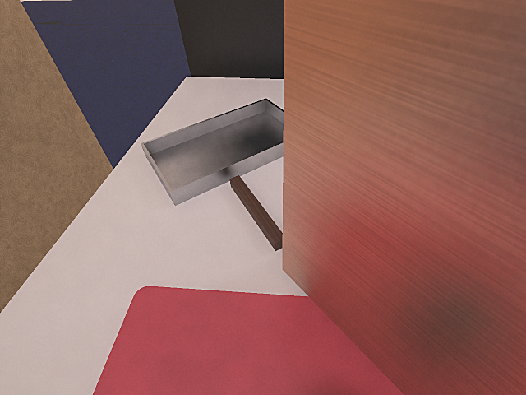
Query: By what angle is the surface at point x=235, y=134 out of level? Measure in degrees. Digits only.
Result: 0
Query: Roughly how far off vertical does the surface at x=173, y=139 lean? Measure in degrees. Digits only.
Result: 0
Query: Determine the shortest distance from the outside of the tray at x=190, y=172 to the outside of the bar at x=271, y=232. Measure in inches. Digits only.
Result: 0.3
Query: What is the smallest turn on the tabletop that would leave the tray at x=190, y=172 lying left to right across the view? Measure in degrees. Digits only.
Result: 33
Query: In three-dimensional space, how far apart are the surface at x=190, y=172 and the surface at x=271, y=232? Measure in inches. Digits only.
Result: 5.0
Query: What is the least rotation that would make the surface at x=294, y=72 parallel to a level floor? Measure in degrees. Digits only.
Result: 90
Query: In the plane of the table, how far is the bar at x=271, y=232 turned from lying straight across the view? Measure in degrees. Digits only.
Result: 61
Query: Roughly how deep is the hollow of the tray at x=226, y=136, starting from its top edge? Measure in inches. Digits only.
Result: 0.7
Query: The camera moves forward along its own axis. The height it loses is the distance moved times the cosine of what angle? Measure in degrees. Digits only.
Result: 44
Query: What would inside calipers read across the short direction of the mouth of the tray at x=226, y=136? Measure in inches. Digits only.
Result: 3.6
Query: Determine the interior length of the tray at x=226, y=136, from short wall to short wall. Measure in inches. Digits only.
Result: 6.7
